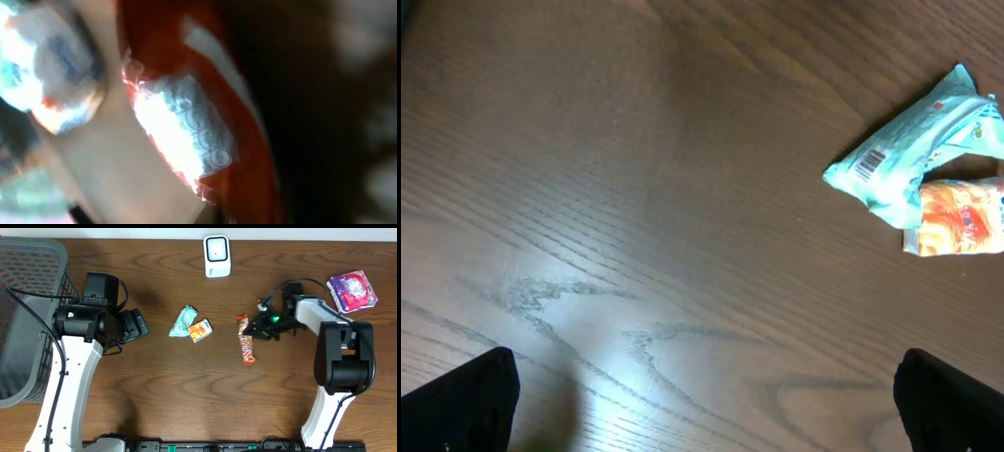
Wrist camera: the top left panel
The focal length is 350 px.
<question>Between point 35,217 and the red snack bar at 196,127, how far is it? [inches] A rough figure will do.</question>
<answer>40 in.</answer>
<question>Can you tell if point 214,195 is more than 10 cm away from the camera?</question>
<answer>No.</answer>
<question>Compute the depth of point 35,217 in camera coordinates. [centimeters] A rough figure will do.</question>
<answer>97 cm.</answer>
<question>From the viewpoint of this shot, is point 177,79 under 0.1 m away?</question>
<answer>Yes.</answer>
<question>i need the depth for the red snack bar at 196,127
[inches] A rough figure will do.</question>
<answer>3 in.</answer>
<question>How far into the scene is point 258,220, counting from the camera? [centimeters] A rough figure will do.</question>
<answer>8 cm.</answer>
